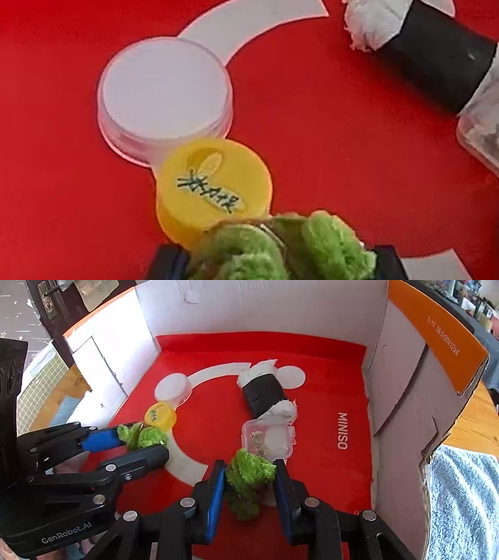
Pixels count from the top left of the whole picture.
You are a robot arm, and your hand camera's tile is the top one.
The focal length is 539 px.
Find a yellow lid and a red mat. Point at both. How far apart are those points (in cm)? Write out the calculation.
Yellow lid: pixel (214, 189), depth: about 13.0 cm
Red mat: pixel (65, 61), depth: about 16.3 cm
Difference across the image: about 6.4 cm
Depth difference = 16.3 - 13.0 = 3.3 cm
Straight-line distance = sqrt(difference across the image^2 + depth difference^2) = sqrt(6.4^2 + 3.3^2) = 7.2 cm
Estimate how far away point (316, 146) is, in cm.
15.8
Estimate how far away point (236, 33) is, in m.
0.18
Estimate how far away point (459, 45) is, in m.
0.17
